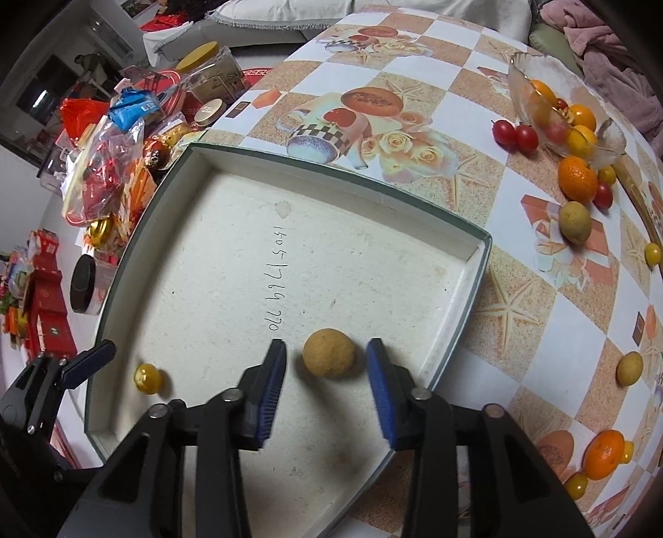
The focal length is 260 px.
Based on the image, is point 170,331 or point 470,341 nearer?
point 470,341

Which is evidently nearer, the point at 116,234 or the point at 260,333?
the point at 260,333

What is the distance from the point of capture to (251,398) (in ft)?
0.252

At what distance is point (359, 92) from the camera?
17.2cm

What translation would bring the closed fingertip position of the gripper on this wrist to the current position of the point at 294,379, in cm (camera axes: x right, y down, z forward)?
(-1.8, 1.7, 0.3)

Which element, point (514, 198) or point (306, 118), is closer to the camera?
point (514, 198)

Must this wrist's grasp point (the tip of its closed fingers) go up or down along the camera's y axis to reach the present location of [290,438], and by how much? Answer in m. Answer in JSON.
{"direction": "down", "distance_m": 0.053}

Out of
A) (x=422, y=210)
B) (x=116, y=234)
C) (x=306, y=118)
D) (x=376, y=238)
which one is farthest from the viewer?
(x=116, y=234)

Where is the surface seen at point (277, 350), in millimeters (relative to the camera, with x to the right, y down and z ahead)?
(-21, 30, 107)

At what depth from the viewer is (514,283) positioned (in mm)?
120

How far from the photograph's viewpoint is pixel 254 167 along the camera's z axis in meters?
0.152

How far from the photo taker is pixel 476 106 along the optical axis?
5.80 inches

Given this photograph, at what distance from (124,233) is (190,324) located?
395 millimetres

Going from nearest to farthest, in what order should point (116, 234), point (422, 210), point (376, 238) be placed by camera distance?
1. point (422, 210)
2. point (376, 238)
3. point (116, 234)

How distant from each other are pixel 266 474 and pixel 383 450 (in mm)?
75

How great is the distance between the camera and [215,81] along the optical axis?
1.239 ft

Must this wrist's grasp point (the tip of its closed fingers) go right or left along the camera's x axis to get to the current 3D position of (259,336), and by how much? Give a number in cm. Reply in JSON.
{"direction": "left", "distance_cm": 3.9}

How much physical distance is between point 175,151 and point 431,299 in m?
0.468

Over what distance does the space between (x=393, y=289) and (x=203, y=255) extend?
128 mm

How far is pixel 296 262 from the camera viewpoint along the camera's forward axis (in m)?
0.147

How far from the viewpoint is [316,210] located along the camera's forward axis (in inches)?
5.99

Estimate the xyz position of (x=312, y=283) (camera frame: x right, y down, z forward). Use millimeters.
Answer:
(-7, 0, 142)

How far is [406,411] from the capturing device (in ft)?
0.236

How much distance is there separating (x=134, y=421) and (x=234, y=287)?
16.3 cm

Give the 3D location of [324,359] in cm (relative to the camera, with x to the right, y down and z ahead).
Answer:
(0.0, 3.5, 11.2)

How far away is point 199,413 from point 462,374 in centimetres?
12.7

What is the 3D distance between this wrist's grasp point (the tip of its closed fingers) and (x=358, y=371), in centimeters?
1.9
